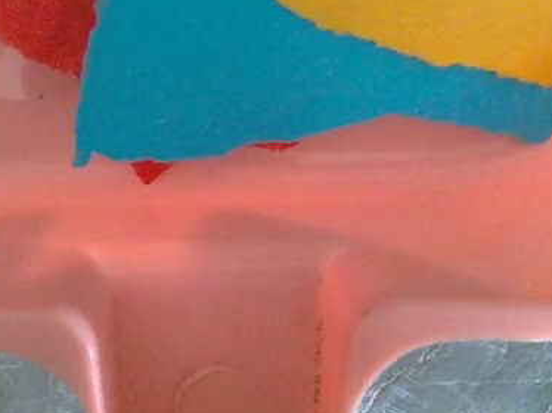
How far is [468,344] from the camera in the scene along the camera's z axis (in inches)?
5.80

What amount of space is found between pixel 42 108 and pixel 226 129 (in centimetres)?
2.5

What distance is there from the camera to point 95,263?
0.06 metres

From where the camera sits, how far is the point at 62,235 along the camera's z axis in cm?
6.3

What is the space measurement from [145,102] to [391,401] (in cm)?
11.5

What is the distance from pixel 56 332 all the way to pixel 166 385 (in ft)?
0.05

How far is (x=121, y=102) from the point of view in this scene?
6.9 cm

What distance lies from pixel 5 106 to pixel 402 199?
2.07 inches

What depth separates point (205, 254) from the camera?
0.06 metres

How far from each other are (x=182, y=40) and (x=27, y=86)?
2.2 centimetres

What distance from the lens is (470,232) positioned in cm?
7.2

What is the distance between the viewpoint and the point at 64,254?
0.199 feet

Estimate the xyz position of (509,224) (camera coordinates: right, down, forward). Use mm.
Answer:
(28, 2, 73)

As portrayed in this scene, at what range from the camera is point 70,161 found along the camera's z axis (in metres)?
0.07

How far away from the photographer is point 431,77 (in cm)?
7.4

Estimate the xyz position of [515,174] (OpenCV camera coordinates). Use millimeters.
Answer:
(30, -4, 77)

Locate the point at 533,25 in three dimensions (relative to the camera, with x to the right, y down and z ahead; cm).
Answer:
(3.0, -2.1, 7.2)
